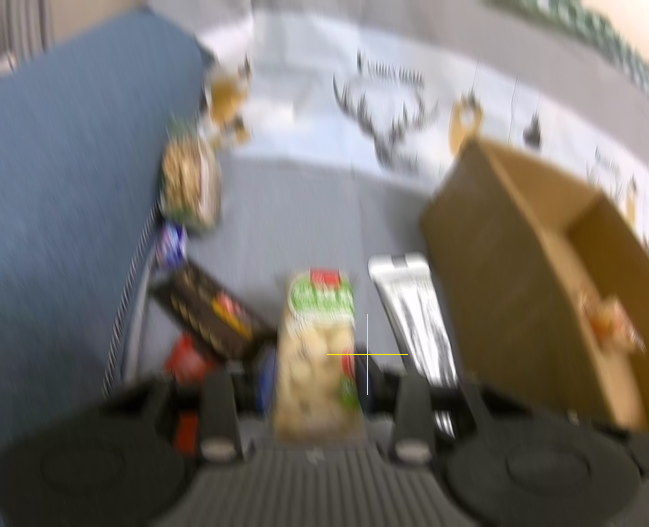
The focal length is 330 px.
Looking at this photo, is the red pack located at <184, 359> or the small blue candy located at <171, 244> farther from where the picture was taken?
It would be the small blue candy.
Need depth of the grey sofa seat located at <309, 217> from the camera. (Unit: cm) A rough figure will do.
The depth is 34 cm.
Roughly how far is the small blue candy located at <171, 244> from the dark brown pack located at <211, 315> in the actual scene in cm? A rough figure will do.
Around 8 cm.
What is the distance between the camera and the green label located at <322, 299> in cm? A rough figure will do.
Close to 15 cm.
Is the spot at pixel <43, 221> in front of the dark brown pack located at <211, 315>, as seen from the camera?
Yes.
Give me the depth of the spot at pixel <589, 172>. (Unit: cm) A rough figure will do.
57 cm, roughly.
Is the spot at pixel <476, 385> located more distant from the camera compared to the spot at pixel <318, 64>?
No.
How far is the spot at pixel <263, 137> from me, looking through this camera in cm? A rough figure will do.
Around 39 cm.
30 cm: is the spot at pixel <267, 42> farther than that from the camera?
Yes.
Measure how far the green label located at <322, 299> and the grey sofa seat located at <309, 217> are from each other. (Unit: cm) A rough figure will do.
My estimate is 20 cm.
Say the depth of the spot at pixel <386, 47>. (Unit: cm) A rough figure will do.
44 cm, roughly.
